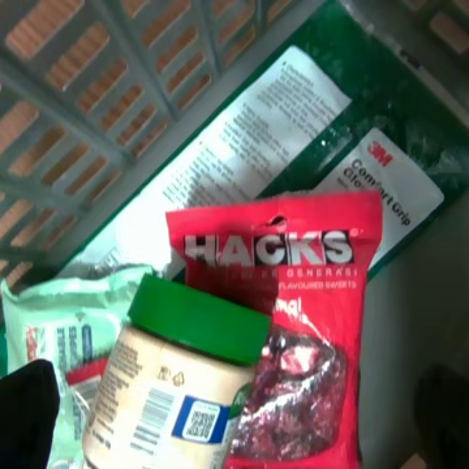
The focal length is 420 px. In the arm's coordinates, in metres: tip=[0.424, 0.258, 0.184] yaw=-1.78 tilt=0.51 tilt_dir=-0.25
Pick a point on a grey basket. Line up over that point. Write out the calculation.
Grey basket: pixel (5, 108)
Going straight down, the gripper lands at: (227, 324)
Error right in the picture ≈ -0.072 m
Error up in the picture ≈ 0.075 m
Picture right, in the arm's axes = (cos(yaw), sin(yaw)) = (cos(-1.78), sin(-1.78)) = (-0.208, -0.978)
Picture up, in the arm's axes = (-sin(yaw), cos(yaw)) = (0.978, -0.208)
Move = error right × picture right + error up × picture up = -0.072 × (-0.208, -0.978) + 0.075 × (0.978, -0.208) = (0.088, 0.055) m
Target = tip + move = (0.424, 0.258) + (0.088, 0.055) = (0.512, 0.313) m
Length of the move = √(0.088² + 0.055²) = 0.104 m
Lined up before the move (within 0.02 m)? 0.104 ≥ 0.02, so no
